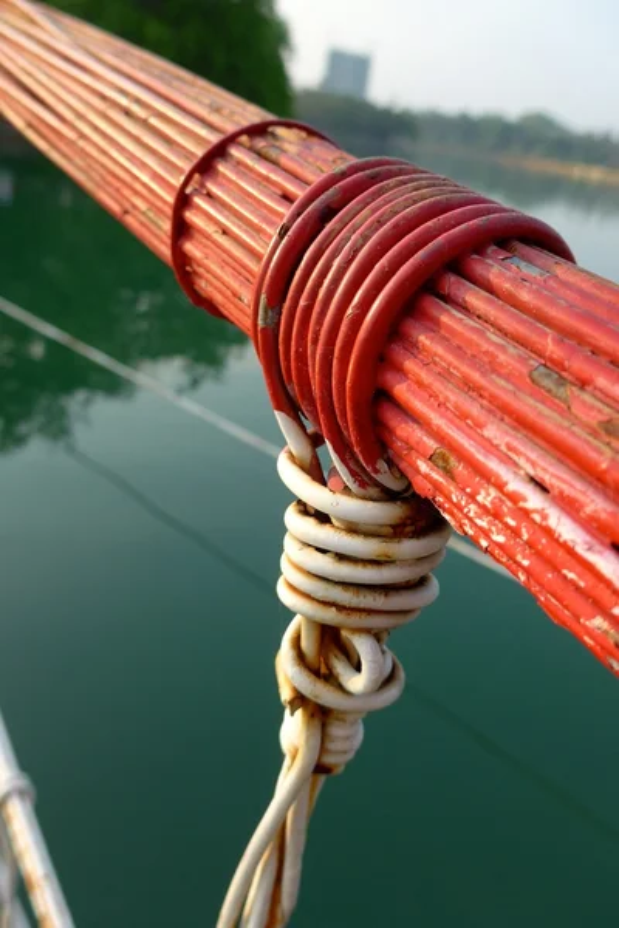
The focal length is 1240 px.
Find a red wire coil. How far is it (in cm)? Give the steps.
Location: (361, 291)
Edge pixels: (290, 415), (429, 174)
Span in pixels = √((429 - 290)² + (415 - 174)²) = 278 px
True span ≈ 9.4 cm
Depth = focal length · true span / span in pixels = 1240 · 9.4 / 278 = 41.9 cm
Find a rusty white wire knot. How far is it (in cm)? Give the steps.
Location: (330, 662)
Edge pixels: (260, 927), (376, 500)
Span in pixels = √((376 - 260)² + (927 - 500)²) = 442 px
True span ≈ 17.0 cm
Depth = focal length · true span / span in pixels = 1240 · 17.0 / 442 = 47.7 cm
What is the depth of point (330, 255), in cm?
42.0
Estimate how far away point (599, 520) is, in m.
0.345
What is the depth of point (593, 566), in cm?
34.6
